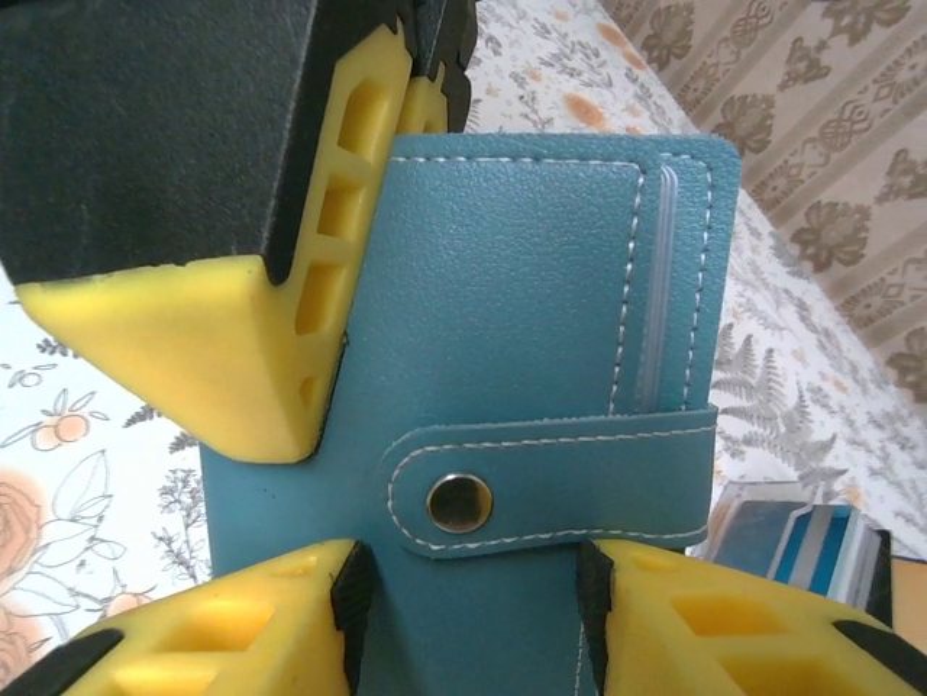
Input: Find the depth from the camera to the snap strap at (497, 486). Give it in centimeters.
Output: roughly 8.6 cm
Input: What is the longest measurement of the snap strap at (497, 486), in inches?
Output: roughly 2.0 in
